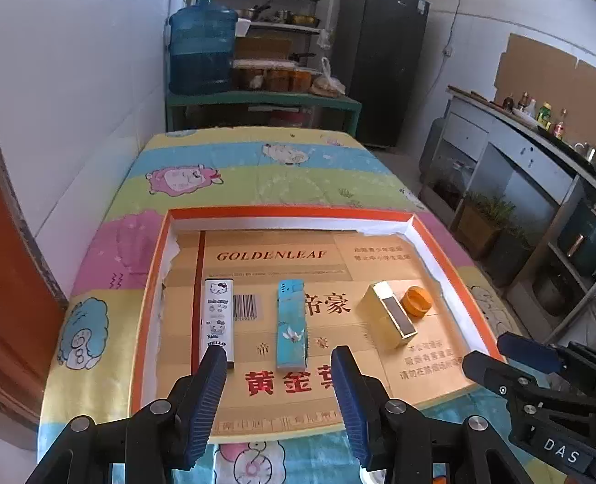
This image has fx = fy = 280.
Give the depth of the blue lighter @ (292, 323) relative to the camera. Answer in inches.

8.4 inches

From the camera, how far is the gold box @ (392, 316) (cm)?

22.9 centimetres

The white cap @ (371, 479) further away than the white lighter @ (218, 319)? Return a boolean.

False

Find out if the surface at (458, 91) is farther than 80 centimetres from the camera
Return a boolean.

True

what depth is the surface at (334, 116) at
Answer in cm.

223.5 centimetres

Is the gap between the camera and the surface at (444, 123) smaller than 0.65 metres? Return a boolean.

False

